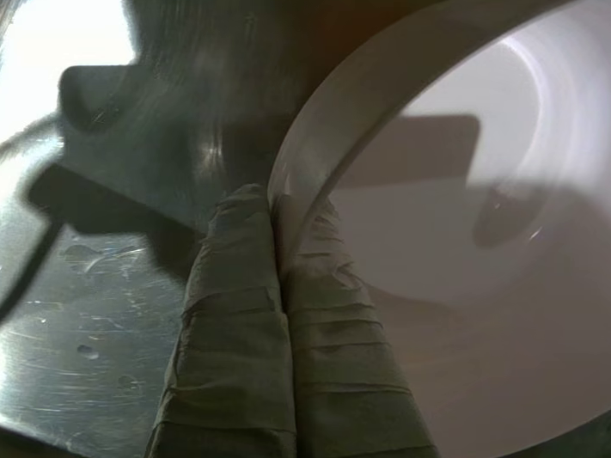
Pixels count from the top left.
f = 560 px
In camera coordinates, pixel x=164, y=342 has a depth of 21.6 centimetres.
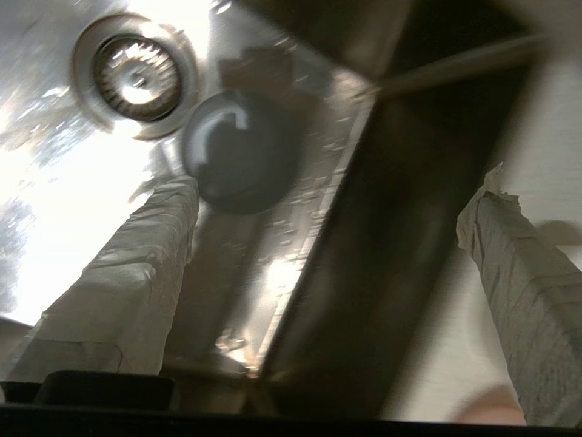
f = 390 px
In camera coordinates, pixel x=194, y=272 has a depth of 43.0 centimetres.
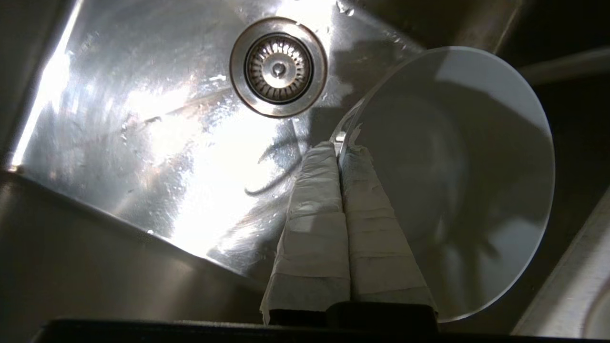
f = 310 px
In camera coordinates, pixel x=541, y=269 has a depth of 23.2 centimetres.
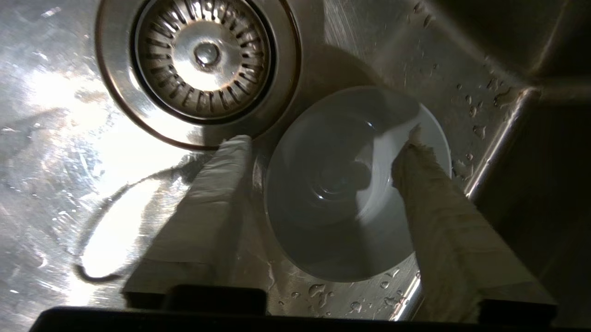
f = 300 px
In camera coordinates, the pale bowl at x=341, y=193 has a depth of 22.9 centimetres.
